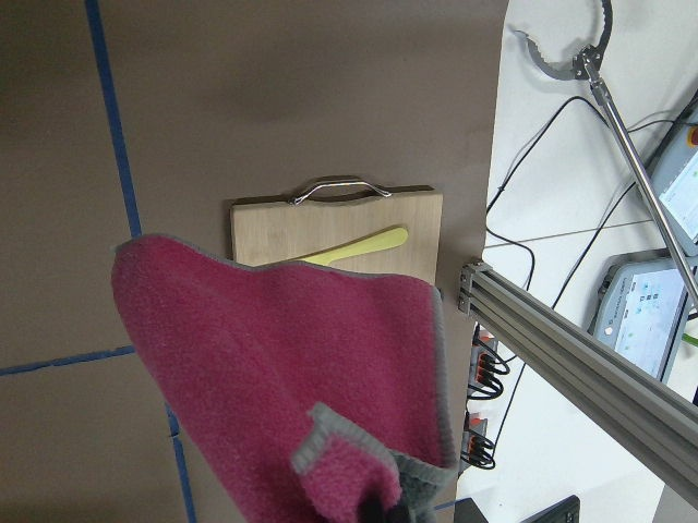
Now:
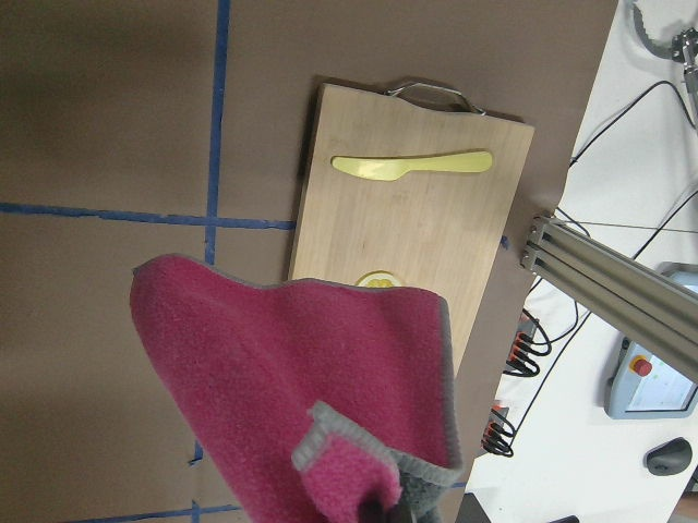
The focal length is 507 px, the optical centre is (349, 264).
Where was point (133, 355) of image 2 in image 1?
[115, 470]
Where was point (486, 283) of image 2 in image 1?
hidden
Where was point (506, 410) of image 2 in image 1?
[485, 422]
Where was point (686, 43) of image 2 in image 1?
[587, 60]
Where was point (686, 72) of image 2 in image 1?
[592, 87]
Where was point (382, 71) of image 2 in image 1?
[285, 181]
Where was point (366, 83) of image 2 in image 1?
[273, 194]
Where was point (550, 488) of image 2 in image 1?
[545, 475]
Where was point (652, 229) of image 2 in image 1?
[593, 230]
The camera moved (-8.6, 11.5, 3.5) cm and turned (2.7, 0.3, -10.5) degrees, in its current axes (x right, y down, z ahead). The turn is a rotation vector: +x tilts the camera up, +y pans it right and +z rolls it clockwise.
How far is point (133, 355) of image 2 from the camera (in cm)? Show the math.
Match in image 1: (115, 470)
Lens distortion: small
Without the rotation = (115, 470) rotated by (-2.7, -0.3, 10.5) degrees = (71, 451)
Shift in y = 451 - 355 = 96 px
Pixels from centre = 451 - 264 = 187 px
Depth = (focal length * move down - pixels from centre * move ahead) / shift = (507 * 11.5 - 187 * 3.5) / 96 = (5830.5 - 654.5) / 96 = 5176 / 96 = 53.9 cm
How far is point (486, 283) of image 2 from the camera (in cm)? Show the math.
Match in image 1: hidden, so can't triangulate
Depth ≈ 63.2 cm
